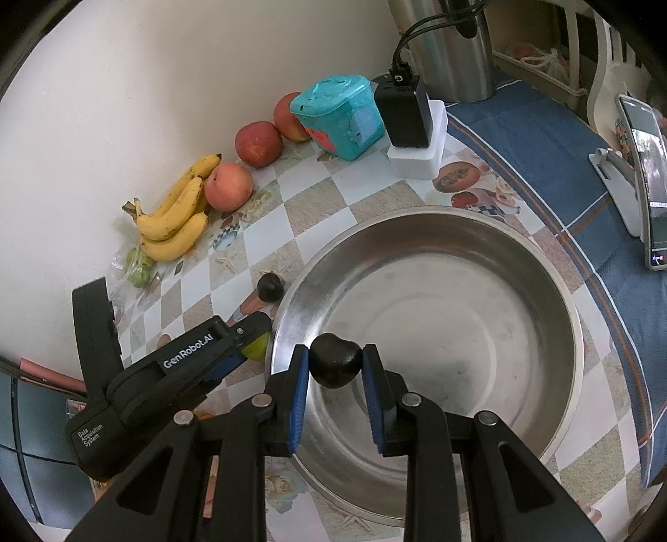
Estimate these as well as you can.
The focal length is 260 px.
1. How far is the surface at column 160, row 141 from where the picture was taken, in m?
0.322 metres
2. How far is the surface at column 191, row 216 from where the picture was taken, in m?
0.348 metres
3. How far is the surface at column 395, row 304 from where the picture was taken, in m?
0.203 metres
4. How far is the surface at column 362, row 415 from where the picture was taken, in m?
0.181 metres
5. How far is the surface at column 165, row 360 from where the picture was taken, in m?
0.104 metres
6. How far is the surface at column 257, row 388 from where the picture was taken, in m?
0.230 metres
